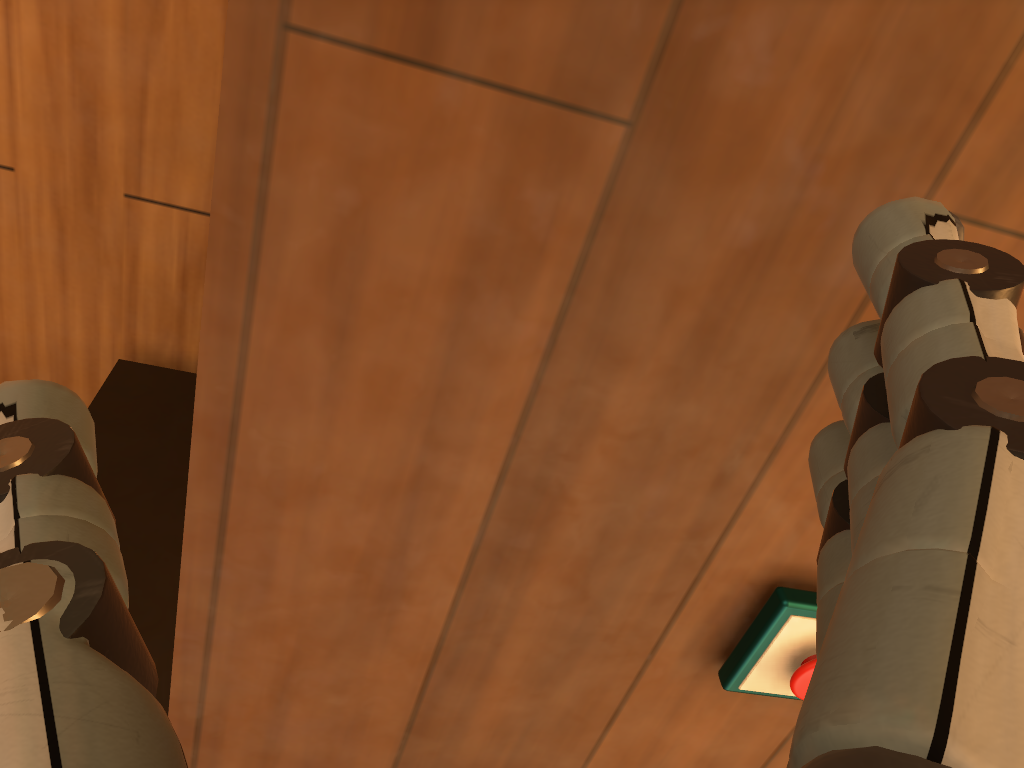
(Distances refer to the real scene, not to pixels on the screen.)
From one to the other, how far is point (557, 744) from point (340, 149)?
0.453 m

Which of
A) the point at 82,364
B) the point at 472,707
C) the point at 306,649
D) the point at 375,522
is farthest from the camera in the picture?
the point at 82,364

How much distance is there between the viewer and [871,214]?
11.0 cm

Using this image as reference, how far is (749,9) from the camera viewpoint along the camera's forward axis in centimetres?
30.1

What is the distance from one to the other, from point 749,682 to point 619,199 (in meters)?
0.337

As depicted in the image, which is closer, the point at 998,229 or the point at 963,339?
the point at 963,339

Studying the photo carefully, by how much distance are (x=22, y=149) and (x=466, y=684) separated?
962 millimetres

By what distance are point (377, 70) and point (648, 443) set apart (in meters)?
0.228

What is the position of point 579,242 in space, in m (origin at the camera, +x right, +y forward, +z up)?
(0.030, 0.352, 0.063)

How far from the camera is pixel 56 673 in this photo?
0.234 ft

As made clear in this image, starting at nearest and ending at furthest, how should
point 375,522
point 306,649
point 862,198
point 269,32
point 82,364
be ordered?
1. point 269,32
2. point 862,198
3. point 375,522
4. point 306,649
5. point 82,364

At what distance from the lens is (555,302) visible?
14.50 inches

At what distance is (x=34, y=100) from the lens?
102.0 cm

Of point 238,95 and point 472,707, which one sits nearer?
point 238,95

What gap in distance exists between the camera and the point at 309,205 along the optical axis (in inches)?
13.15

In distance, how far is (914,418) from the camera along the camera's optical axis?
0.234 feet

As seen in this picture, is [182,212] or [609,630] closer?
[609,630]

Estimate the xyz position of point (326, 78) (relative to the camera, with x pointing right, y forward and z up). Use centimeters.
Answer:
(-7.2, 30.6, 11.8)

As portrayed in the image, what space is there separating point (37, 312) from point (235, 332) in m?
1.015

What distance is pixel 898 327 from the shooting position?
8.7cm

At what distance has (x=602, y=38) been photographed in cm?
30.4

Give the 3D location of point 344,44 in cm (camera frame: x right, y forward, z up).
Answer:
(-6.3, 29.9, 12.8)

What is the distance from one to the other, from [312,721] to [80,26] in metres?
0.891
